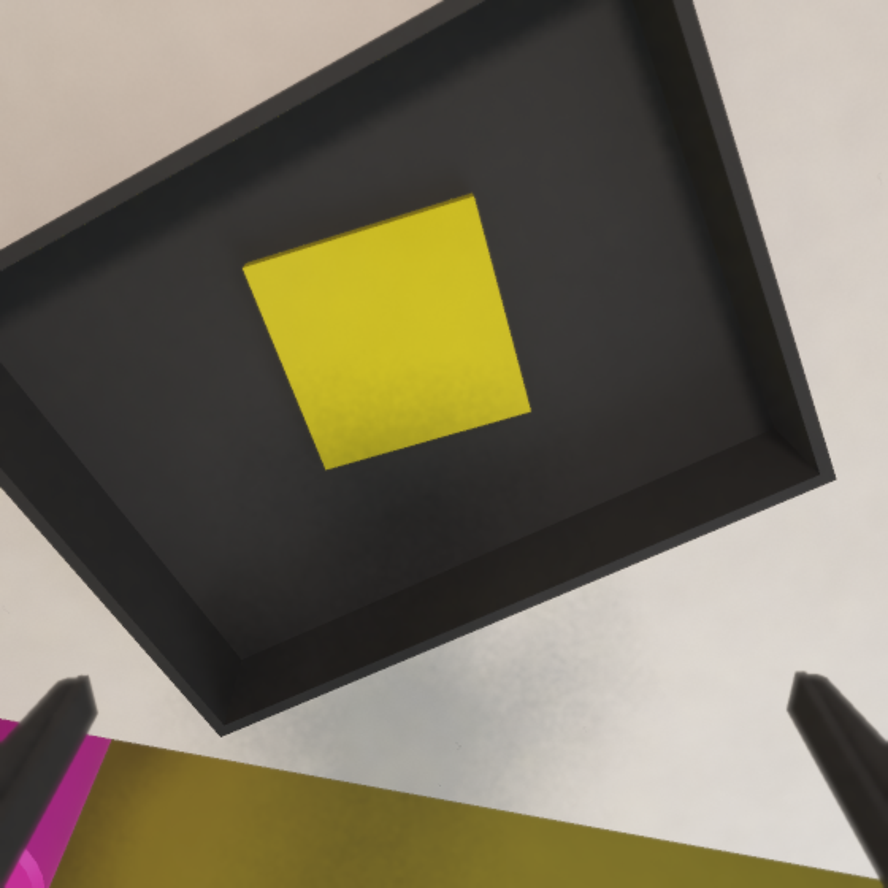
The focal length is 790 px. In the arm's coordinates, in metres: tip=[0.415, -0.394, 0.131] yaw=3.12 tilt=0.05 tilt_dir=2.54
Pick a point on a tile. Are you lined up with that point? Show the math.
Tile: pixel (392, 332)
Going straight down, the gripper lands at: (418, 321)
Offset right in the image: about -0.008 m
Offset up in the image: about -0.003 m
Image right, in the arm's axes = (cos(yaw), sin(yaw)) = (cos(3.12), sin(3.12)) = (-1.000, 0.022)
Image up, in the arm's axes = (-sin(yaw), cos(yaw)) = (-0.022, -1.000)
Move = offset right * image right + offset up * image up = -0.008 * (-1.000, 0.022) + (-0.003) * (-0.022, -1.000) = (0.008, 0.003) m
Goal = tip + move = (0.415, -0.394) + (0.008, 0.003) = (0.423, -0.391) m
Distance to move = sqrt(0.008^2 + 0.003^2) = 0.009 m
Lined up (within 0.02 m)? 0.009 < 0.02, so yes
